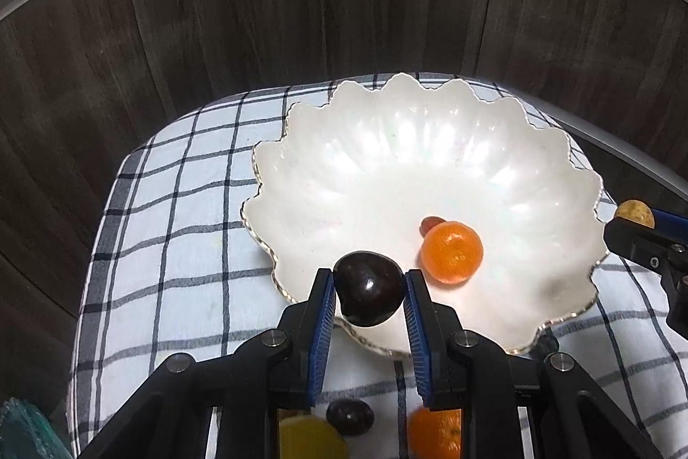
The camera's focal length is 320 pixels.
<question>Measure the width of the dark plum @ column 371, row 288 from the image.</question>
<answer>About 0.025 m.</answer>
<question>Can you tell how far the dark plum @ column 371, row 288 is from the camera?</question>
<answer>About 0.108 m.</answer>
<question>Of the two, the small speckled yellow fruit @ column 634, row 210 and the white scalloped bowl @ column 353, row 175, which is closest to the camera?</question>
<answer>The small speckled yellow fruit.</answer>
